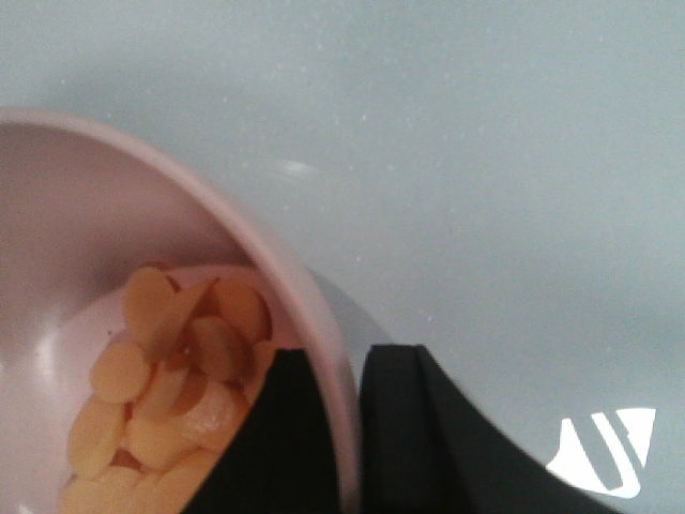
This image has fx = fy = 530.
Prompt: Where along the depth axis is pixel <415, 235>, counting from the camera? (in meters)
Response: 0.143 m

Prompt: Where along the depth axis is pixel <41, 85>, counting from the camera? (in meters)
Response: 0.165 m

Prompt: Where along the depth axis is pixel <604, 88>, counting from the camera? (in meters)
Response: 0.127 m

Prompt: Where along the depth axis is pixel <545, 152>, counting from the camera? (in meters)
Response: 0.132 m

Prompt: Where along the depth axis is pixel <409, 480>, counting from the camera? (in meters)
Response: 0.077 m

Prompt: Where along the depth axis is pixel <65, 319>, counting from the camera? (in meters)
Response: 0.153 m

